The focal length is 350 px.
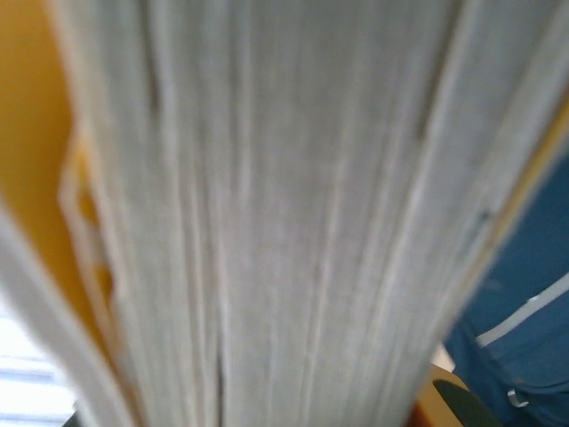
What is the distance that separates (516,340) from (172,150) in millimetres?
305

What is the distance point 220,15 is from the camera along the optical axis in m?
0.04

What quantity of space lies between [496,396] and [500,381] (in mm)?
14

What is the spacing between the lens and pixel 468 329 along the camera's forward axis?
30.3 centimetres

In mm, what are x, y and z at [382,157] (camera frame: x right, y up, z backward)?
(14, 7, -48)

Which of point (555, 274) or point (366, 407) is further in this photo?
point (555, 274)

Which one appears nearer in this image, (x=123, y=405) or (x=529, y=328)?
(x=123, y=405)

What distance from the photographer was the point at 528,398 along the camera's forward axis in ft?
0.81

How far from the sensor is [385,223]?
1.98 inches

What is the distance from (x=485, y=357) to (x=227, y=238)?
310 mm

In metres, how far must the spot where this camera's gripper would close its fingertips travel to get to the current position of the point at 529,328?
0.25

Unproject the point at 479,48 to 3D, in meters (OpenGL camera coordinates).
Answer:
(0.025, 0.021, -0.045)

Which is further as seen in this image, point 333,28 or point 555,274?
point 555,274

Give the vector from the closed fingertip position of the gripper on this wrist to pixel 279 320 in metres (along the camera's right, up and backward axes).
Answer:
(-0.001, 0.017, 0.040)

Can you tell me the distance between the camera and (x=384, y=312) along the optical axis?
0.05m

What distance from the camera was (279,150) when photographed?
47mm

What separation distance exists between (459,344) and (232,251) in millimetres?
331

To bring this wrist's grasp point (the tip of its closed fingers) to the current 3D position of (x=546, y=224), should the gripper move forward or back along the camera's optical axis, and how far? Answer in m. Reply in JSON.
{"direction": "forward", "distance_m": 0.169}

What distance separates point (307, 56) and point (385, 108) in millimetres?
12

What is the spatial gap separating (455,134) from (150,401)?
62 mm

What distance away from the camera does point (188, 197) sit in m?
0.05

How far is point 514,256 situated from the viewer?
283 millimetres

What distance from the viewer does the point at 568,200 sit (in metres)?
0.25

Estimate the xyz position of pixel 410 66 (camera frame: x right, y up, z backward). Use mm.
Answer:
(17, 19, -45)

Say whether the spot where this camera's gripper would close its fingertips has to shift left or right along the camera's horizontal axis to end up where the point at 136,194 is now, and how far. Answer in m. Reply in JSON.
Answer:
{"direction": "left", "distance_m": 0.021}
